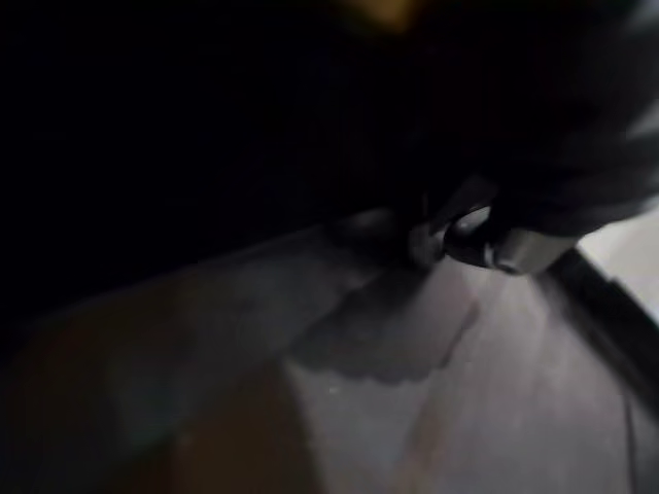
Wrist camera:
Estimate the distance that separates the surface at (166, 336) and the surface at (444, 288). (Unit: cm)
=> Looks like 9.6 cm.
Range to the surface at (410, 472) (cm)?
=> That's 6.7 cm.
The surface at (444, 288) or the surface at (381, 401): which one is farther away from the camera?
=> The farther one is the surface at (444, 288).
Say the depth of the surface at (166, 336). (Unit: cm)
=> Around 5.7 cm.
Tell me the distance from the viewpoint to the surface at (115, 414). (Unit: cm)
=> Its depth is about 4.8 cm.
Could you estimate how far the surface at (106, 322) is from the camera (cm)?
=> It's about 5.3 cm away.
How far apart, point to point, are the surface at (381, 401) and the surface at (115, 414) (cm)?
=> It comes to 5.1 cm.
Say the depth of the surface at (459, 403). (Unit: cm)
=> I'd estimate 8.6 cm.
